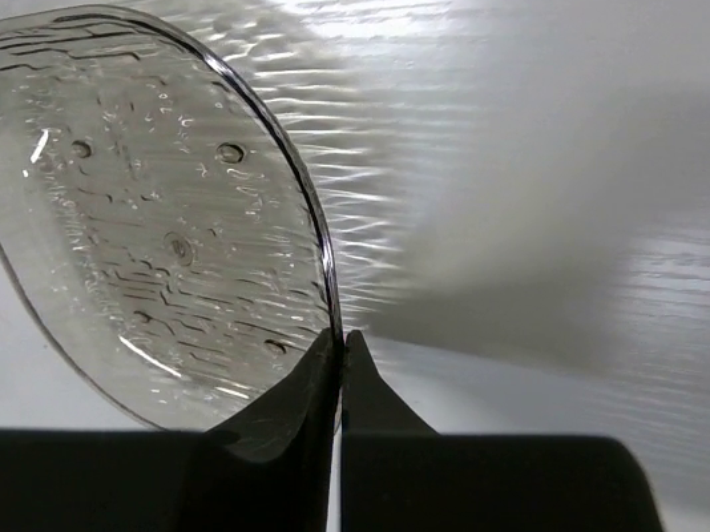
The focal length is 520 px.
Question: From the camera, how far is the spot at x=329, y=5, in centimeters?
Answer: 11.3 centimeters

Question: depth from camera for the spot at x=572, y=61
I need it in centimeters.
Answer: 9.7 centimeters

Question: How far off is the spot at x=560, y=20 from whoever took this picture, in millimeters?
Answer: 95 millimeters

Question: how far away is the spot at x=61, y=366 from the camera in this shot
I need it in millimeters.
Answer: 255 millimeters

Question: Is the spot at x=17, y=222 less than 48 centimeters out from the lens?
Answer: yep

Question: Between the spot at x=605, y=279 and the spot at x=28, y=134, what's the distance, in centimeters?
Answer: 17.5 centimeters

